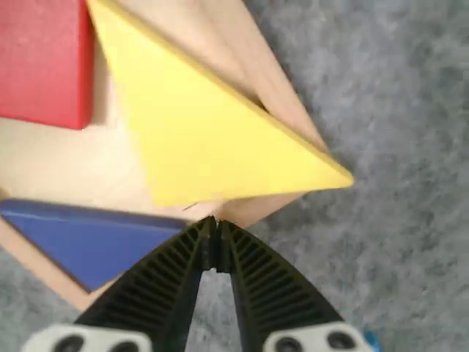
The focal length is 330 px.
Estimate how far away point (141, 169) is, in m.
0.123
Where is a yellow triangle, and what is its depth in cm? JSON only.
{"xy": [209, 144], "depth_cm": 10.8}
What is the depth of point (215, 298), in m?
0.151
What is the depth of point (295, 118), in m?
0.108
